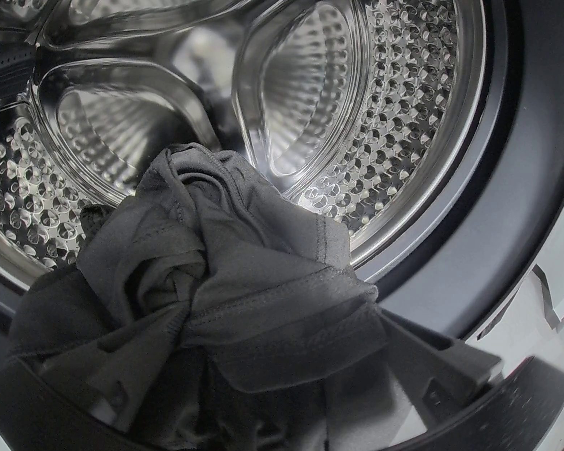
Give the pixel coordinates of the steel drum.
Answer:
(141,45)

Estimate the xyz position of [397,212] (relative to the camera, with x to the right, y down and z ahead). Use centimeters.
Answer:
(8.3, -0.8, 12.2)

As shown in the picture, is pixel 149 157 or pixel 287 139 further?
pixel 287 139

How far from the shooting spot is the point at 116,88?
0.14 m

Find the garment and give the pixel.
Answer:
(229, 283)

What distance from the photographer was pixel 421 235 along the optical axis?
10.4 cm

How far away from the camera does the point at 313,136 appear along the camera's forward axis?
31.3 cm

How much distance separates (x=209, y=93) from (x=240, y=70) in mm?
47

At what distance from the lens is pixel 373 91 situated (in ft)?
0.75

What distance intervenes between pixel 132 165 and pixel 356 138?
1.175ft

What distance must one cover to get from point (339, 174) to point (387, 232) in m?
0.19

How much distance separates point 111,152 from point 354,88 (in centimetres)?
39.6

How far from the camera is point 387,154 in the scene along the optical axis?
0.726 ft

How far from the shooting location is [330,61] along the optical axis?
0.787 feet

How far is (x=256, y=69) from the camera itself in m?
0.18

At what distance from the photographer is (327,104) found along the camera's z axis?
28.5cm

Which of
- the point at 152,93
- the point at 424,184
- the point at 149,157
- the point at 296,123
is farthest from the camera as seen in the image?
the point at 296,123

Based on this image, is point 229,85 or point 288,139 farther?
point 288,139

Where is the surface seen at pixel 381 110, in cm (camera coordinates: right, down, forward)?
(14.7, -16.4, 22.5)
